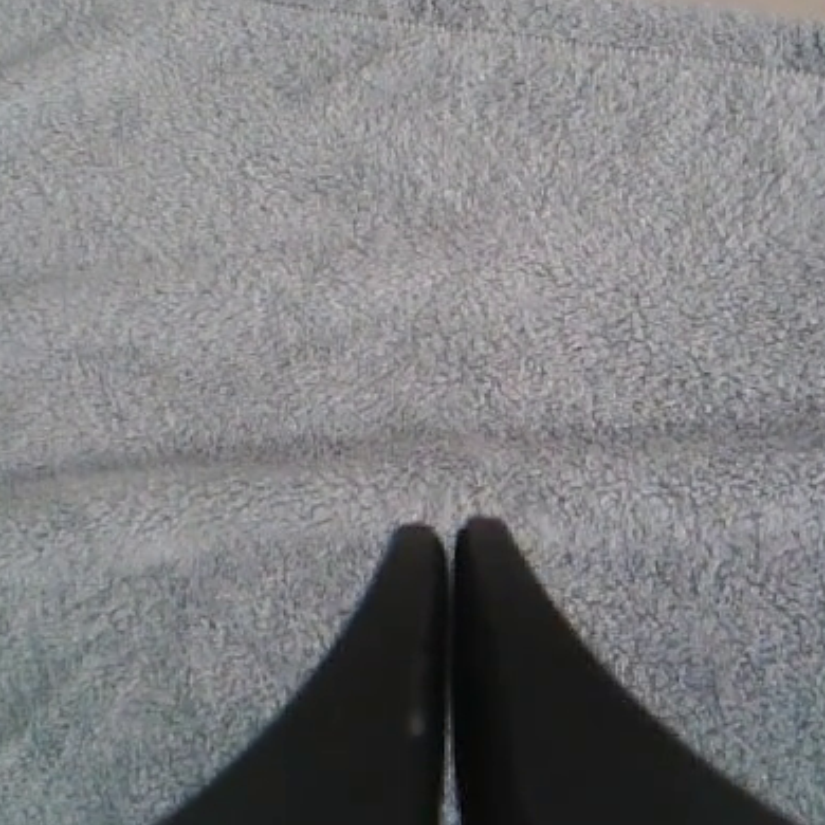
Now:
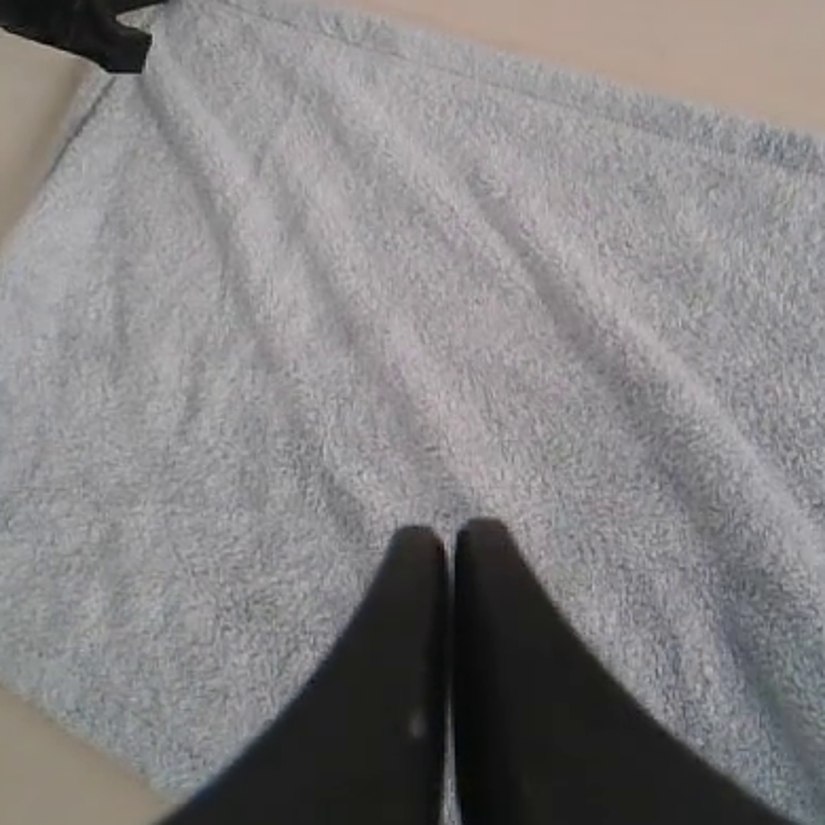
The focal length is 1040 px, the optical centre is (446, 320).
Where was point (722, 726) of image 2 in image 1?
hidden
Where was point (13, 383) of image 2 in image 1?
out of view
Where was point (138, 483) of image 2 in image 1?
out of view
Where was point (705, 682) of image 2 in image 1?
hidden
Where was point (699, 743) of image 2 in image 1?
hidden
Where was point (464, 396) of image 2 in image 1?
[77, 394]
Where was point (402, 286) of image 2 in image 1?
out of view
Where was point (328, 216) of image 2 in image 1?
out of view
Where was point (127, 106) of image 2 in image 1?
out of view
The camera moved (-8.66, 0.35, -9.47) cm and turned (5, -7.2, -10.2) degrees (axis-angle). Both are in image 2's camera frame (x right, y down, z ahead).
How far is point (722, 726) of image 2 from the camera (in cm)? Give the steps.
Same point in image 1: hidden, so can't triangulate
Estimated depth ~ 35.5 cm
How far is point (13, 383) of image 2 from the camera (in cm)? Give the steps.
Same point in image 1: out of view, so can't triangulate
Estimated depth ~ 50.3 cm
